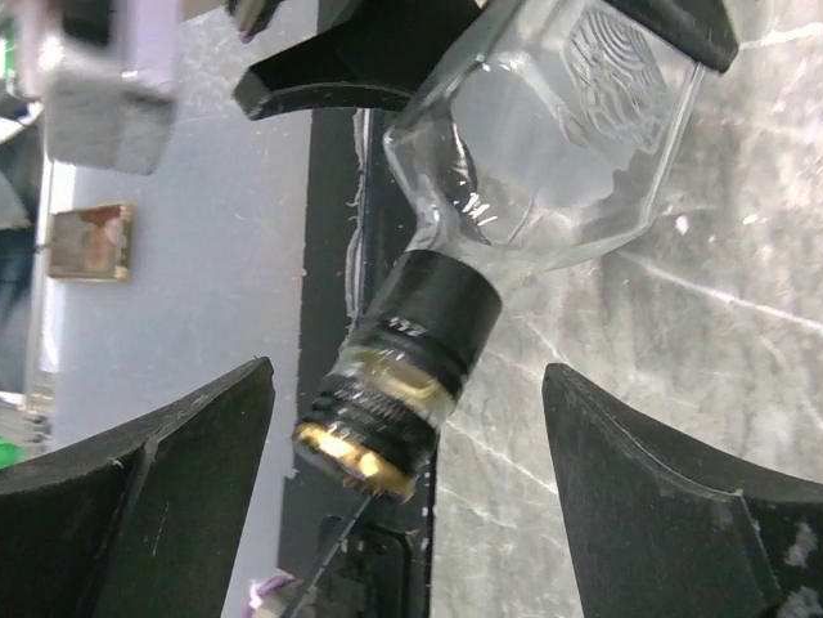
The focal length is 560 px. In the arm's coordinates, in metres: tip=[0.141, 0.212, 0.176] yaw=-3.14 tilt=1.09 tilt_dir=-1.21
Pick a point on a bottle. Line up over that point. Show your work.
Bottle: at (534, 135)
Going straight down, the gripper lands at: (403, 376)
Error right in the picture ~ 0.038 m
Error up in the picture ~ 0.058 m
Picture right, in the arm's axes = (cos(yaw), sin(yaw)) = (cos(-3.14), sin(-3.14)) = (-1.000, -0.002)
Picture up, in the arm's axes = (-sin(yaw), cos(yaw)) = (0.002, -1.000)
Move = error right * picture right + error up * picture up = 0.038 * (-1.000, -0.002) + 0.058 * (0.002, -1.000) = (-0.038, -0.058) m
Goal = tip + move = (0.141, 0.212) + (-0.038, -0.058) = (0.103, 0.154) m
Distance to move = sqrt((-0.038)**2 + (-0.058)**2) = 0.069 m
Already lined up (within 0.02 m)? 0.069 >= 0.02, so no
